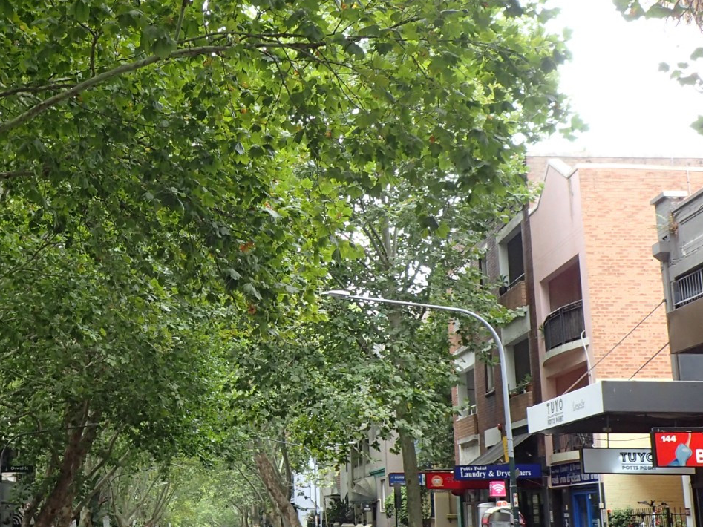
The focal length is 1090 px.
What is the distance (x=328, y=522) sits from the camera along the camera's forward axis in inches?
3137

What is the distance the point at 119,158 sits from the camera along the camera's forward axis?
12156mm

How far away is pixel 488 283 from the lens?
36445 mm

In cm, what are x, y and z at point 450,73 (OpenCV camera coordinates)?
(93, -184, 1070)

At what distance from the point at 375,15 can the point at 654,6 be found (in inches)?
107

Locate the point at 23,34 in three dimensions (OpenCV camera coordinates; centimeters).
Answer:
(-342, -239, 1108)

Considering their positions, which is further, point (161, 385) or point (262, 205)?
point (161, 385)

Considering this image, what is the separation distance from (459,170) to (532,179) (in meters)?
23.5

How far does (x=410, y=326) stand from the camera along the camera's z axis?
3176cm

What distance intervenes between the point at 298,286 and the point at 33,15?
548 centimetres

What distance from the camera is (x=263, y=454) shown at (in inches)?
2384

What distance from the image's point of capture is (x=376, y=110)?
10771 millimetres

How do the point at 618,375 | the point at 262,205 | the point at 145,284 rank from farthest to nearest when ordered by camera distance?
the point at 618,375
the point at 145,284
the point at 262,205

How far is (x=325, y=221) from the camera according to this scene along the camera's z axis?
1388 centimetres

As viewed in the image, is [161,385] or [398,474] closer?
[161,385]

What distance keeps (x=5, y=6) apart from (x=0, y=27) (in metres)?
1.10

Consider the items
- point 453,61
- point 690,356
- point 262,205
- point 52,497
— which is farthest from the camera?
point 52,497

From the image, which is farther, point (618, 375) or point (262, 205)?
point (618, 375)

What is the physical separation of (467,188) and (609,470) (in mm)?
10230

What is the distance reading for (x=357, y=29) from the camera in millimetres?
10605

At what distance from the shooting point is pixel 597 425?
71.1 feet

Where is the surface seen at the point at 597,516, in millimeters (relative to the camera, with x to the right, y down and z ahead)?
(5911, 6150, 27645)

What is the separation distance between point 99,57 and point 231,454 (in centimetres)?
3955
